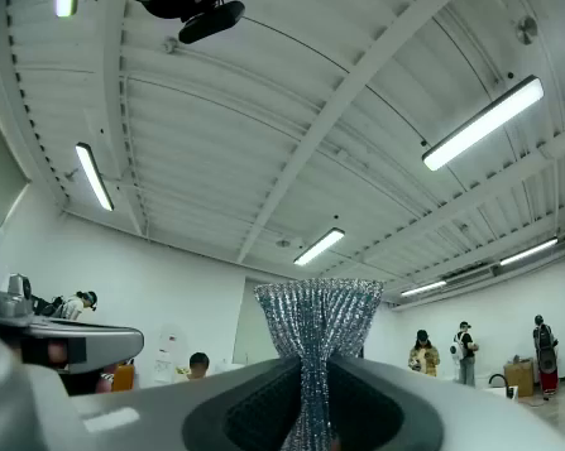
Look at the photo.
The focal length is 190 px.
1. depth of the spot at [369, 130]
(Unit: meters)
Estimated at 1.515 m.
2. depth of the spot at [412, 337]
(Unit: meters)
Estimated at 3.827 m.
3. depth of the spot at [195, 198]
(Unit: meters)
Estimated at 2.572 m.
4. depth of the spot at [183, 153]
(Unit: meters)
Estimated at 1.979 m.
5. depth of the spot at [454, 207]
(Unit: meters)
Estimated at 1.785 m.
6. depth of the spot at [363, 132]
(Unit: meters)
Estimated at 1.538 m.
